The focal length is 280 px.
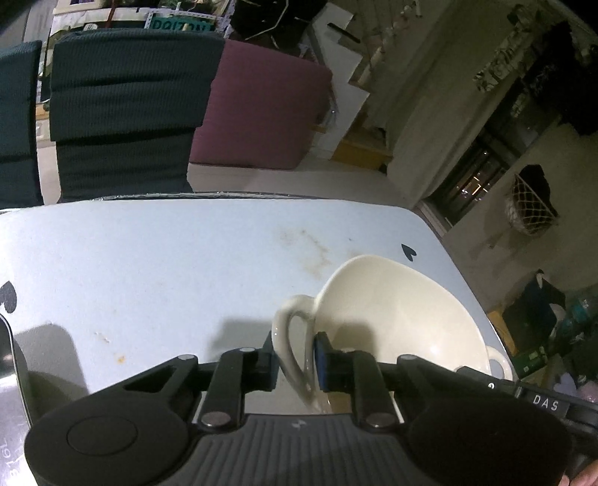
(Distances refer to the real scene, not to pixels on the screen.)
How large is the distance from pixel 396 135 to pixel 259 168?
144.6cm

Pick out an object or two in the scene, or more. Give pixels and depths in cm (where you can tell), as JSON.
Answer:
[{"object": "white table", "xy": [149, 261], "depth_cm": 18.0}, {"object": "cream bowl", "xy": [392, 310], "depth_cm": 20.4}, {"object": "stainless steel vessel", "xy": [11, 374]}, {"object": "purple block", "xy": [261, 108], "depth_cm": 133.9}]

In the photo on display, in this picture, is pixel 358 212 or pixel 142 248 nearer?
pixel 142 248

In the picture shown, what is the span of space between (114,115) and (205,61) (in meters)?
0.220

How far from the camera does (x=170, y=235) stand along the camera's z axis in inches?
7.91

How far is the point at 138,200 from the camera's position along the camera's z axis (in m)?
0.206

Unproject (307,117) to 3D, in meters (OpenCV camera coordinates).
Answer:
(0.055, -0.974, 1.551)

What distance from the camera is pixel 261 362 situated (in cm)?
10.3

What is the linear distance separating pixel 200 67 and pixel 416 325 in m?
0.606

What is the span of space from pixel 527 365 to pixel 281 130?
2.038m

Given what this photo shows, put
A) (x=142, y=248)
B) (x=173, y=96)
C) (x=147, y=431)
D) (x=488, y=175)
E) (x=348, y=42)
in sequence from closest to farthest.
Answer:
1. (x=147, y=431)
2. (x=142, y=248)
3. (x=173, y=96)
4. (x=348, y=42)
5. (x=488, y=175)

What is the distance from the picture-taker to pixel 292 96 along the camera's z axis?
4.442ft

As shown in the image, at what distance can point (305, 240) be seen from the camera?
0.260 meters

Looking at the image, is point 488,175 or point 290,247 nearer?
point 290,247

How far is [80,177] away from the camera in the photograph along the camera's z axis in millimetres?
479

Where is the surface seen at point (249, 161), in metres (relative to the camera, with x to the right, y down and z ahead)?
(-0.308, -0.700, 1.634)

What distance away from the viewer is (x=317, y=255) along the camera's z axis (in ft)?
0.839

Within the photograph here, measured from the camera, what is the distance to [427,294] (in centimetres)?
20.4
